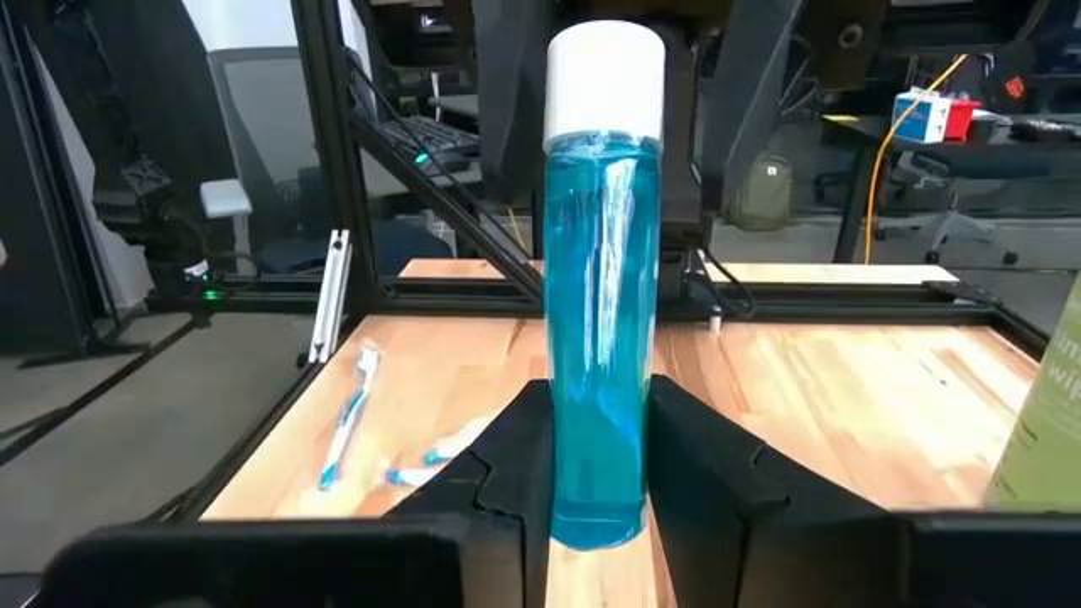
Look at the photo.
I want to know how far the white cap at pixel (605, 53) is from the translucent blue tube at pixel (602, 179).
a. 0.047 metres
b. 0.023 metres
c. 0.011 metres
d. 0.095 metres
b

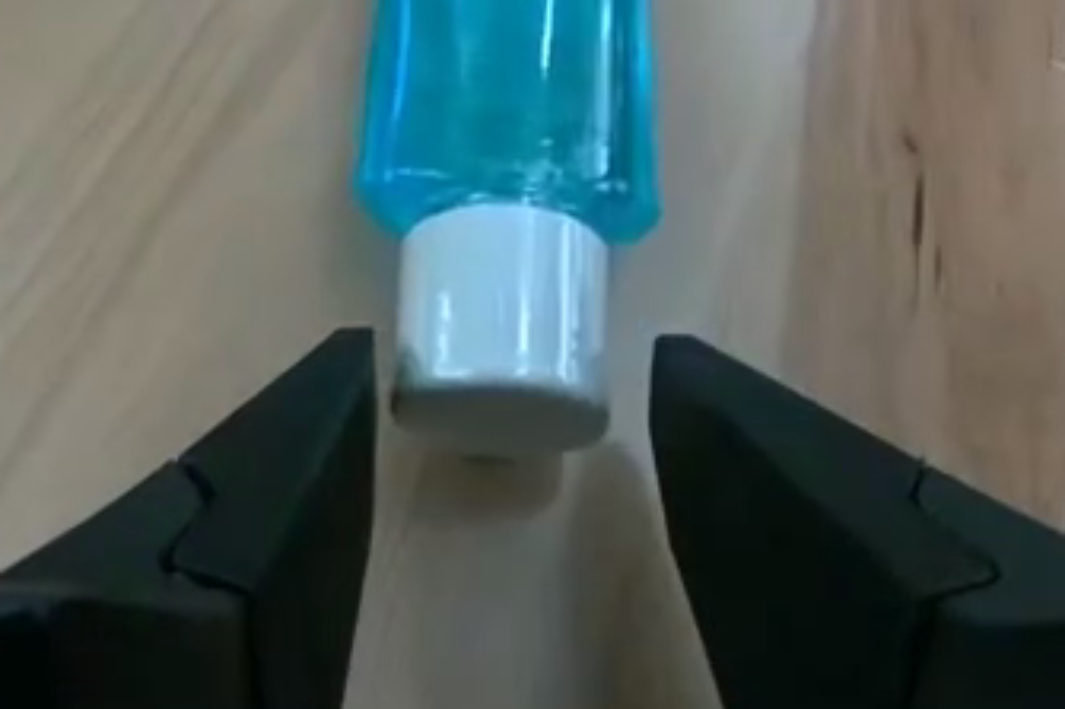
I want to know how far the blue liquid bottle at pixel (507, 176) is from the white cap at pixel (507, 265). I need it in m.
0.011 metres

